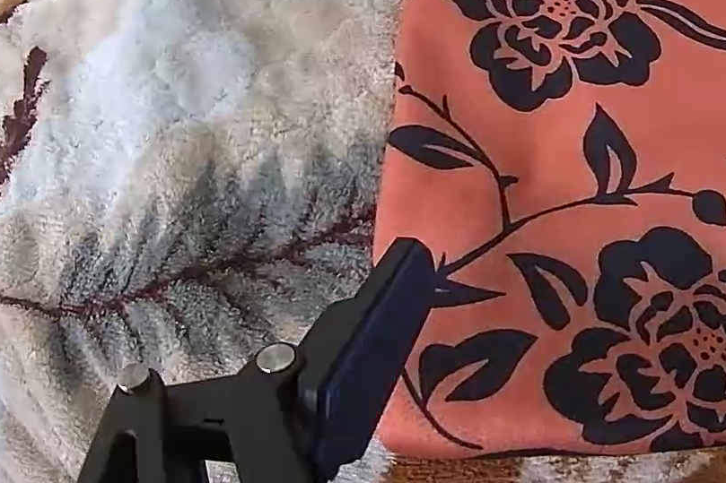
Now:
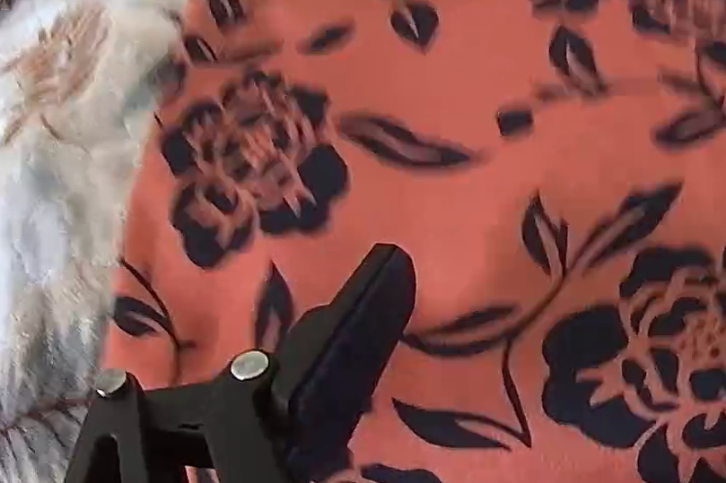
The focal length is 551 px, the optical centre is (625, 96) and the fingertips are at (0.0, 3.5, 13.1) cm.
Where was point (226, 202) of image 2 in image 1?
[530, 49]
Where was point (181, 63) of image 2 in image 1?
out of view
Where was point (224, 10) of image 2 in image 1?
out of view
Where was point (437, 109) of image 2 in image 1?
[715, 7]
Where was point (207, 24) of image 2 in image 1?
out of view
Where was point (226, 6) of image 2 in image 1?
out of view
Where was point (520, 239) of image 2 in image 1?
out of view
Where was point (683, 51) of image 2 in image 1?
out of view
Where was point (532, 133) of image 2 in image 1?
out of view
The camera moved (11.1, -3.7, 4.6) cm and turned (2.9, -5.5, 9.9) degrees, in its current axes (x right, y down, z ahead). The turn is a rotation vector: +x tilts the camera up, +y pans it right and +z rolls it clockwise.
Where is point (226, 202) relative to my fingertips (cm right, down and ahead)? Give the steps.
Same point in image 1: (530, 49)
Lens distortion: too large to triangulate
Depth ≈ 13.8 cm
Right of the camera ≈ -12.6 cm
Down from the camera ≈ 3.4 cm
From the fingertips = (right, down, depth) - fingertips = (-12.6, 3.4, 13.8) - (0.0, 3.5, 13.1) = (-12.6, -0.1, 0.7) cm
Between the fingers? no
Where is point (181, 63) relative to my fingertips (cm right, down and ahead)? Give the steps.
Same point in image 1: out of view, so can't triangulate
Depth ≈ 16.5 cm
Right of the camera ≈ -17.5 cm
Down from the camera ≈ -1.3 cm
From the fingertips = (right, down, depth) - fingertips = (-17.5, -1.3, 16.5) - (0.0, 3.5, 13.1) = (-17.5, -4.8, 3.4) cm
Between the fingers? no
